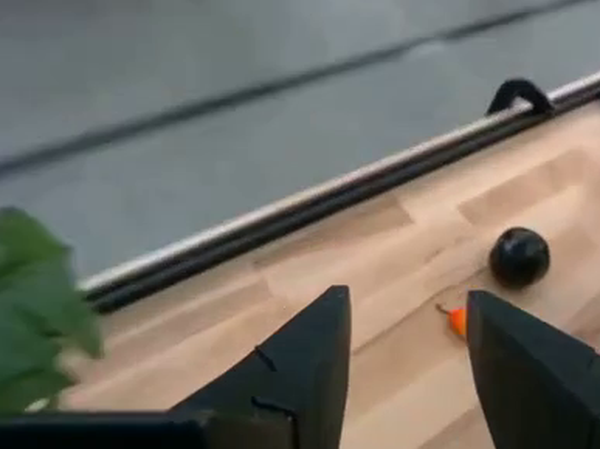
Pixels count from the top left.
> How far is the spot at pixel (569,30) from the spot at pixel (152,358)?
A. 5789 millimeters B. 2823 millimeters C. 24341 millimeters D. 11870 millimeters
B. 2823 millimeters
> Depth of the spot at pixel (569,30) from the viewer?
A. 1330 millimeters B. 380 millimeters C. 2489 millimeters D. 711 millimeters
C. 2489 millimeters
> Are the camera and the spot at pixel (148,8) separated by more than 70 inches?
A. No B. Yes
B. Yes
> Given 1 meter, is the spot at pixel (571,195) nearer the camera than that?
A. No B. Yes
B. Yes
